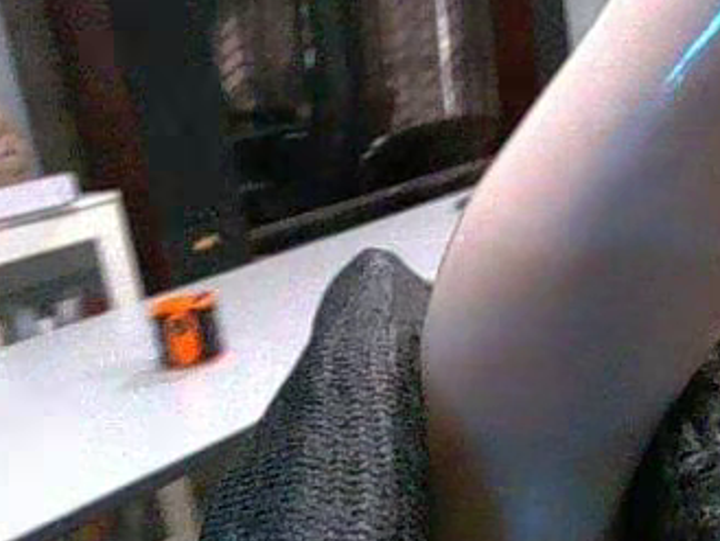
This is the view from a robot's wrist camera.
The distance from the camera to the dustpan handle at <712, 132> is 0.057 m.
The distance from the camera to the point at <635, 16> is 0.061 m.
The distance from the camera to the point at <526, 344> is 0.065 m.
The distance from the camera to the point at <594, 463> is 0.067 m.
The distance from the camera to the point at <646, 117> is 0.059 m.
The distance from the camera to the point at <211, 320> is 1.036 m.
